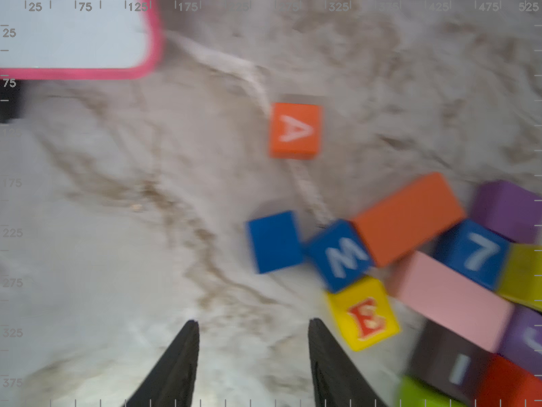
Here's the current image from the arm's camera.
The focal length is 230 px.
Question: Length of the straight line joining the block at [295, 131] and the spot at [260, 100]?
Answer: 3.6cm

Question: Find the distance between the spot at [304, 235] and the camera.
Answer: 14.9cm

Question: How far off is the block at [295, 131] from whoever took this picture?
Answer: 13.9cm

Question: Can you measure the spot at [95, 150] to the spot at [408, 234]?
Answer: 20.3cm

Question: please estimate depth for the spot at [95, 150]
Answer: 14.3cm

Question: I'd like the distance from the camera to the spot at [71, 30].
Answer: 10.9cm

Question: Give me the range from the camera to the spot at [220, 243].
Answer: 14.5cm

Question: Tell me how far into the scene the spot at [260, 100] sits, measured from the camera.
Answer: 15.4cm

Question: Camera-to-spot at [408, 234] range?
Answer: 14.0cm

